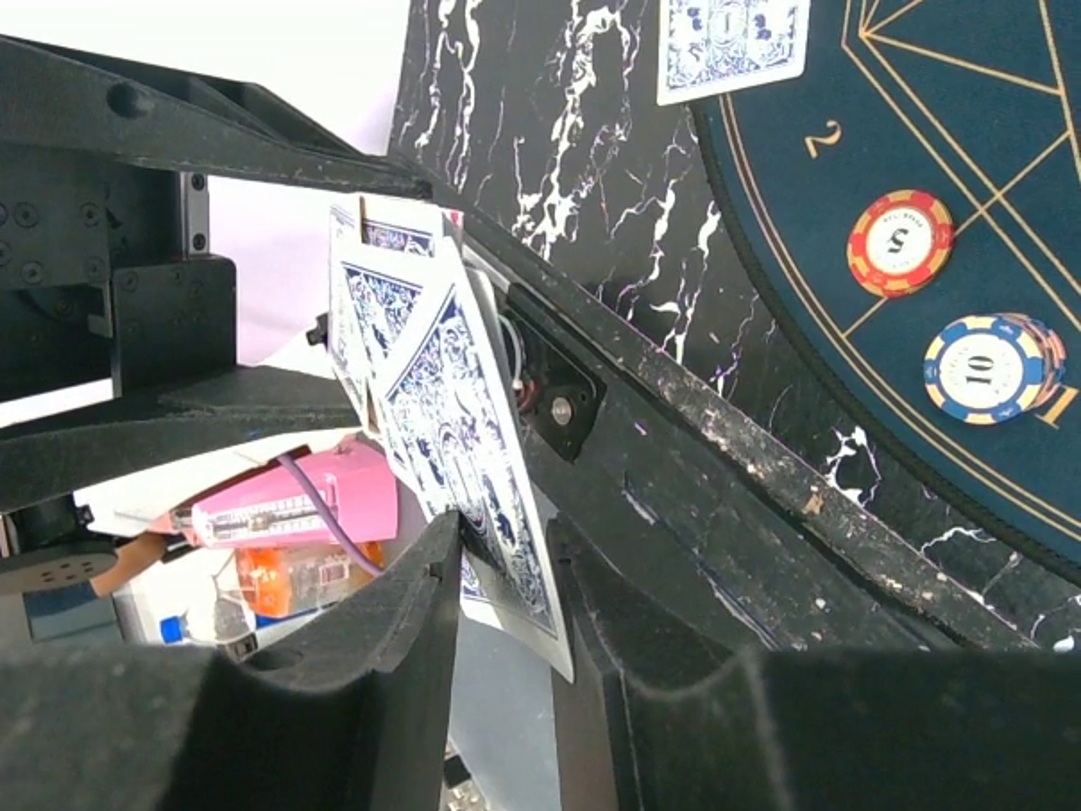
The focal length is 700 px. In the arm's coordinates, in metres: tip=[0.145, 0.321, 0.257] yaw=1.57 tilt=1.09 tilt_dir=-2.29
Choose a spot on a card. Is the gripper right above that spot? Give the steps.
Card: at (720, 45)
Spot straight below the gripper: (962, 416)
Error right in the picture ≈ -0.143 m
Error up in the picture ≈ 0.165 m
Picture right, in the arm's axes = (cos(yaw), sin(yaw)) = (cos(1.57), sin(1.57)) = (0.001, 1.000)
Picture up, in the arm's axes = (-sin(yaw), cos(yaw)) = (-1.000, 0.001)
Move = error right × picture right + error up × picture up = -0.143 × (0.001, 1.000) + 0.165 × (-1.000, 0.001) = (-0.165, -0.143) m
New position = tip + move = (0.145, 0.321) + (-0.165, -0.143) = (-0.020, 0.178) m
Distance to move = √((-0.165)² + (-0.143)²) = 0.218 m
Lined up (within 0.02 m)? 0.218 ≥ 0.02, so no
